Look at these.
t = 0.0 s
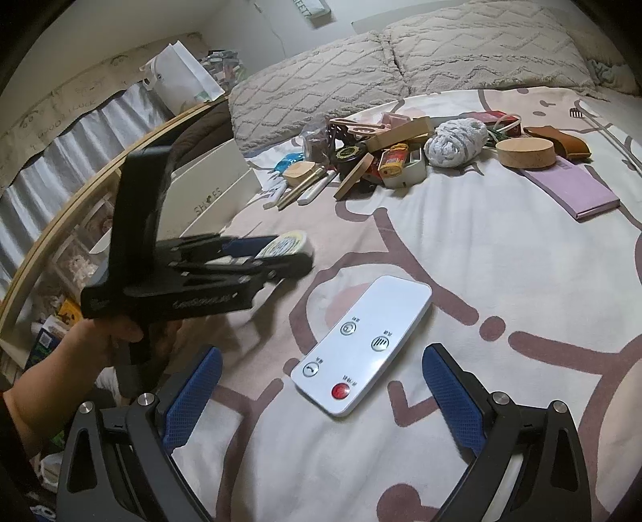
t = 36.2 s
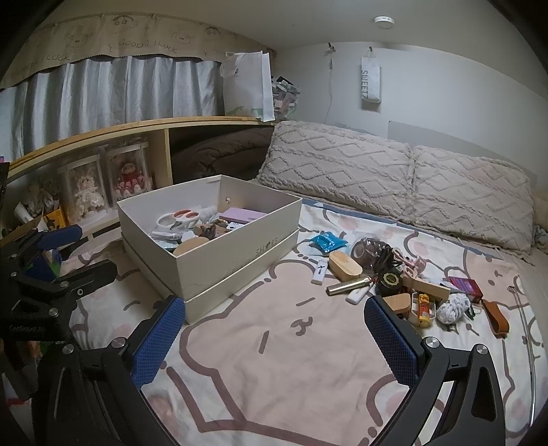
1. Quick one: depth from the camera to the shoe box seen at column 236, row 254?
31.4 cm.
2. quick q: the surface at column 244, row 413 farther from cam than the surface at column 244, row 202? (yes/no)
No.
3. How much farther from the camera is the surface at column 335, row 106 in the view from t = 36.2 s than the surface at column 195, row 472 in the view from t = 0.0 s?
106.5 cm.
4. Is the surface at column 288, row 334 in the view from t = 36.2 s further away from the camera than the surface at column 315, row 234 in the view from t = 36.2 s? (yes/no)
No.
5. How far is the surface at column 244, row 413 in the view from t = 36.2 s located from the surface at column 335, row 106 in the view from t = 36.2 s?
149.9 cm.
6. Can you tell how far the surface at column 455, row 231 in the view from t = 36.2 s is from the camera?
56.7 cm.
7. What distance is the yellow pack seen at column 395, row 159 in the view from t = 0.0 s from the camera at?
20.4 cm.
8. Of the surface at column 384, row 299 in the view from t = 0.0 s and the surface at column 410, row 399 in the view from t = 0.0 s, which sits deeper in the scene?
The surface at column 384, row 299 in the view from t = 0.0 s.
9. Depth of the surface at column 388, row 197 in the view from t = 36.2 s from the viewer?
70.7 cm.
